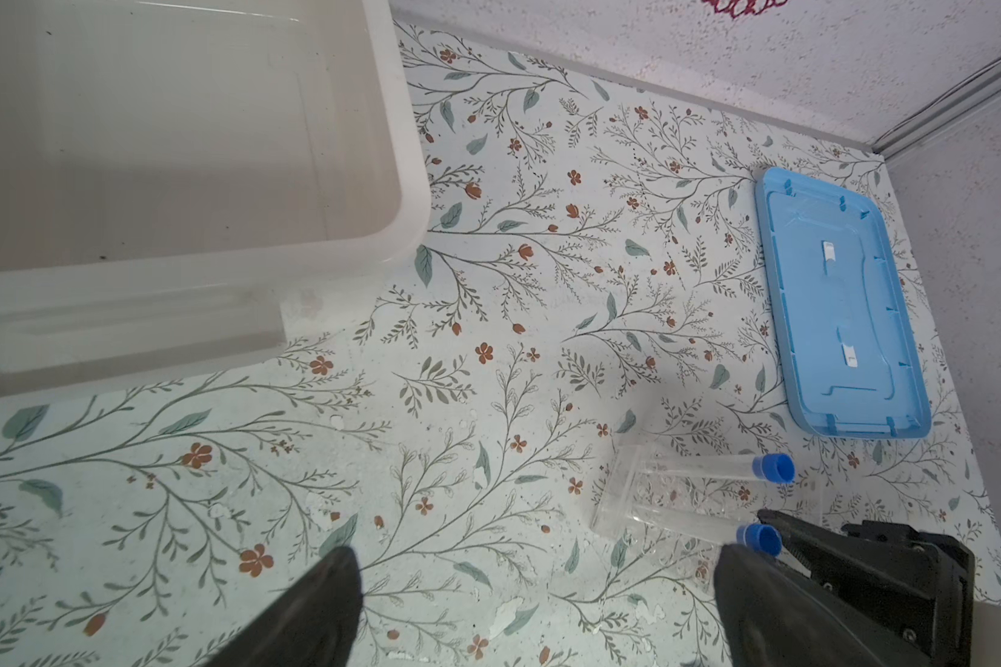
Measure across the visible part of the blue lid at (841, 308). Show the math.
Actual size ≈ 33.7 cm
Edges: (819, 180), (864, 438)
Apparent size = √((864 − 819)² + (438 − 180)²) = 262 px
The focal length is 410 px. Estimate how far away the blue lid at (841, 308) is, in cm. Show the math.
Depth = focal length × actual size ÷ apparent size = 410 × 33.7 ÷ 262 = 52.7 cm
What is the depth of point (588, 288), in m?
0.415
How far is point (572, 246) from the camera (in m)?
0.421
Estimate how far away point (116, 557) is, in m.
0.247
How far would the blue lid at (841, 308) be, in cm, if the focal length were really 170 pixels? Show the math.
Depth = focal length × actual size ÷ apparent size = 170 × 33.7 ÷ 262 = 21.9 cm
